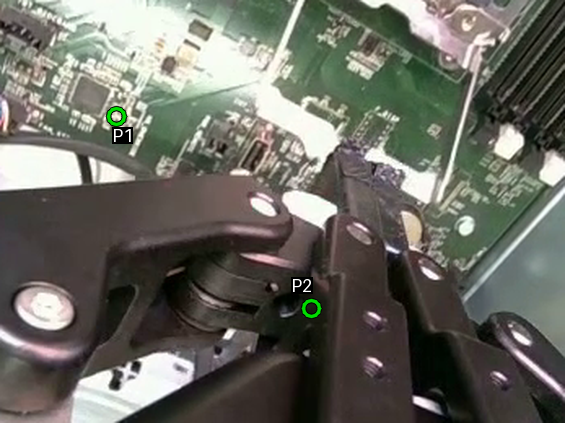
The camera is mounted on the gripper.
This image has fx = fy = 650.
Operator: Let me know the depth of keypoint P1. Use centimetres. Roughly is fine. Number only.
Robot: 23
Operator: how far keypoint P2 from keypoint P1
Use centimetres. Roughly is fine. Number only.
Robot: 15
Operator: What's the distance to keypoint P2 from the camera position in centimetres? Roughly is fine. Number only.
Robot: 10
